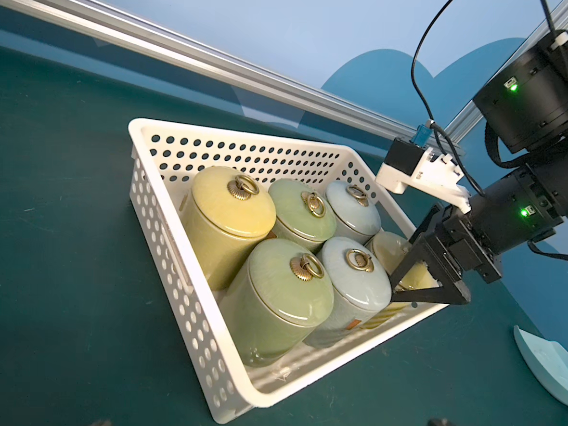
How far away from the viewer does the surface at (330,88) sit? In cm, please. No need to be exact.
It's about 61 centimeters away.

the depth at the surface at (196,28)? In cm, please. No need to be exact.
46 centimeters.

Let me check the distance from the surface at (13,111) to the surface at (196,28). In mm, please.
Roughly 248 millimeters in a straight line.

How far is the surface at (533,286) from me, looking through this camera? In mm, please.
It's about 670 millimeters away.

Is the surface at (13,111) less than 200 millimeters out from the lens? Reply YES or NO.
NO

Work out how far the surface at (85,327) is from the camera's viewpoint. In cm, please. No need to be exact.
Looks like 23 centimeters.

